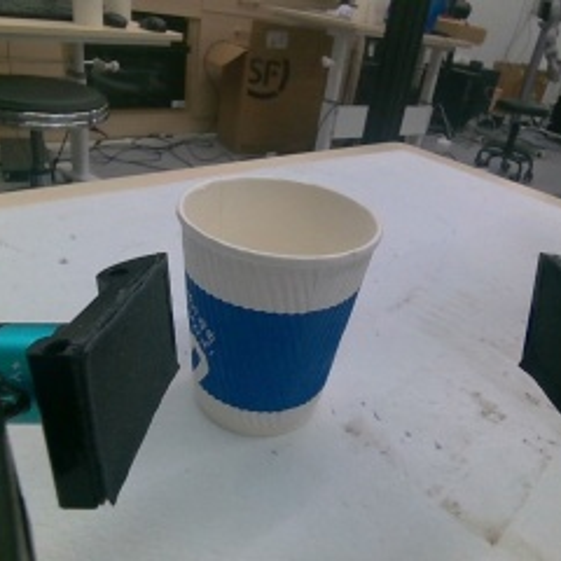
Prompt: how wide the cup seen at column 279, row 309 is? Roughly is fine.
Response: About 6 centimeters.

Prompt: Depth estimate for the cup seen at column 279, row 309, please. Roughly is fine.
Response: About 17 centimeters.

